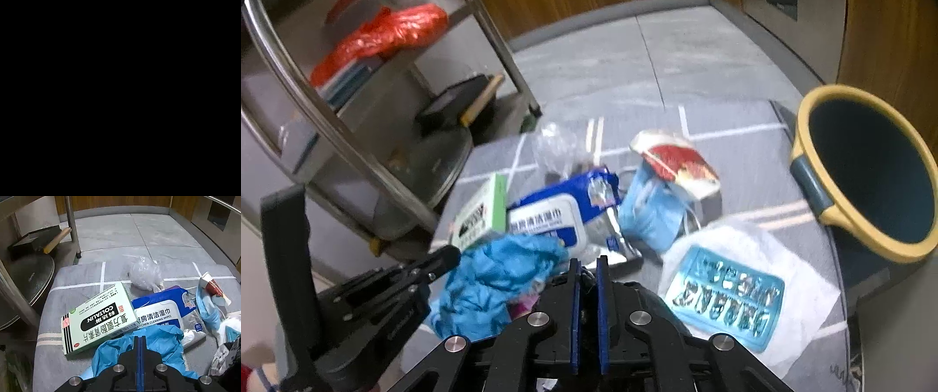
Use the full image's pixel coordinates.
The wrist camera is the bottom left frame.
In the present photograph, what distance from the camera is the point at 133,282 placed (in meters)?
0.273

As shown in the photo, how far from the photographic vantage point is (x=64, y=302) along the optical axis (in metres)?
0.276

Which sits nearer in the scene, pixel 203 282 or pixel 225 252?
pixel 203 282

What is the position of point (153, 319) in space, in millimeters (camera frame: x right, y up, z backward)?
(49, -38, -203)

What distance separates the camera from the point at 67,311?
0.260 meters

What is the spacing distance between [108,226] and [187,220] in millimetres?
682

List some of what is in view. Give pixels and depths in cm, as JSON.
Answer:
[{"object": "crumpled blue nitrile glove", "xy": [163, 339], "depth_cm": 16.4}, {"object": "green-and-white cardboard medicine box", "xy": [97, 317], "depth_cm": 19.5}]

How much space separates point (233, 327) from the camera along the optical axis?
20.4cm

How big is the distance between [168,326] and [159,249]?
2.446ft

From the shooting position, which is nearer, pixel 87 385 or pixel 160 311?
pixel 87 385

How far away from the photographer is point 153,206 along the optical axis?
1.260 metres

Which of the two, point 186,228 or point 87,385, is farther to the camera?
point 186,228

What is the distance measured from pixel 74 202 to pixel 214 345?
1.555m

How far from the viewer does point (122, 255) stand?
2.546 ft

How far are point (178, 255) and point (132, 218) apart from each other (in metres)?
0.722

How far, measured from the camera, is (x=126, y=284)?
0.300 m

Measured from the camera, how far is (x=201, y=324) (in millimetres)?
199

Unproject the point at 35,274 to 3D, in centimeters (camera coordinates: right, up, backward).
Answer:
(-24.7, 6.2, -34.6)
